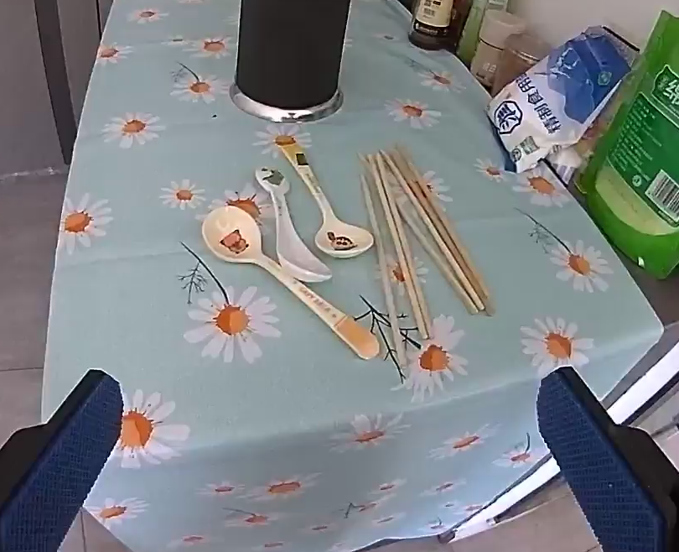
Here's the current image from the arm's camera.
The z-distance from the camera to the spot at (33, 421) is 110.2 centimeters.
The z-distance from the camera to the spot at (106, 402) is 10.1 centimeters.
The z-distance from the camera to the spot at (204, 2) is 68.6 centimeters.
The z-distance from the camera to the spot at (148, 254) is 36.1 centimeters.
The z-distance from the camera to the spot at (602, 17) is 46.1 centimeters.
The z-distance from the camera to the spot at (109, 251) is 35.8 centimeters.
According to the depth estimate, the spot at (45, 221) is 151.8 centimeters from the camera.
